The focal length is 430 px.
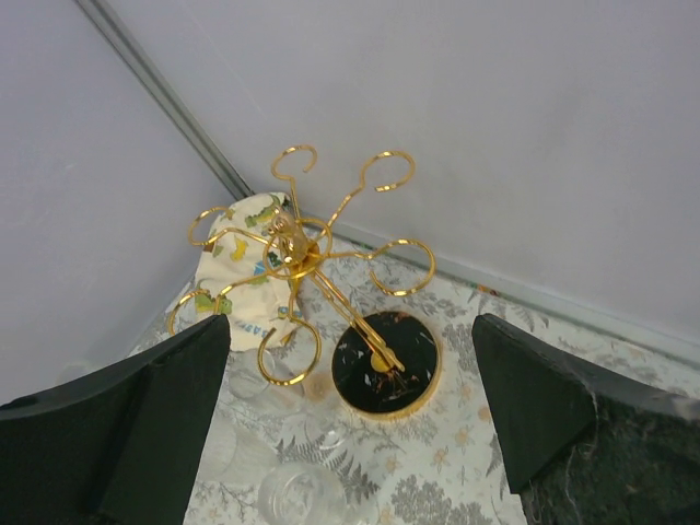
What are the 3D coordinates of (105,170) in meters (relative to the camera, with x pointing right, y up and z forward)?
(-0.412, 0.161, 0.703)

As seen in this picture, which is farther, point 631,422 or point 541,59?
point 541,59

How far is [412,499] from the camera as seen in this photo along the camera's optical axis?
19.96 inches

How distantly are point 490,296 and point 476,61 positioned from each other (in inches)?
13.84

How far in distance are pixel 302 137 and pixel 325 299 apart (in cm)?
25.9

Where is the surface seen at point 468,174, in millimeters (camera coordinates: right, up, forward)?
(130, 105, 483)

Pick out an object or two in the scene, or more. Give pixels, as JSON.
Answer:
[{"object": "wine glass rack", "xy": [312, 257]}]

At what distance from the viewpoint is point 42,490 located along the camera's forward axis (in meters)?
0.062

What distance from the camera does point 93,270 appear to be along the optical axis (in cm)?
74.2

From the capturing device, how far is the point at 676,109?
0.297 metres

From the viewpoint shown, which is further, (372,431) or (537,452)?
(372,431)

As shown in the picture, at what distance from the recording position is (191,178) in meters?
0.834

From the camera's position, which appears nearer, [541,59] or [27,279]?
[541,59]

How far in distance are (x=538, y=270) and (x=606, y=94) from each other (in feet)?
0.965

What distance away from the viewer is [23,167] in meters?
0.615

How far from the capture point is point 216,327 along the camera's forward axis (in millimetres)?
135

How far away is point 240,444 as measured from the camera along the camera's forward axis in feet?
2.016

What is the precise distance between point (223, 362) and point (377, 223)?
23.40 inches
